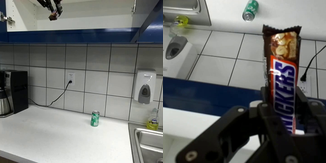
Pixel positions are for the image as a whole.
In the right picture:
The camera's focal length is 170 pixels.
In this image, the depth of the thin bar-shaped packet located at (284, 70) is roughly 5 inches.
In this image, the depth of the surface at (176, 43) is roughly 31 inches.
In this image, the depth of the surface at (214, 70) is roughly 33 inches.
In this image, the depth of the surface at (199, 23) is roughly 39 inches.
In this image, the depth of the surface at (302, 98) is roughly 5 inches.
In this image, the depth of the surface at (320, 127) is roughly 4 inches.
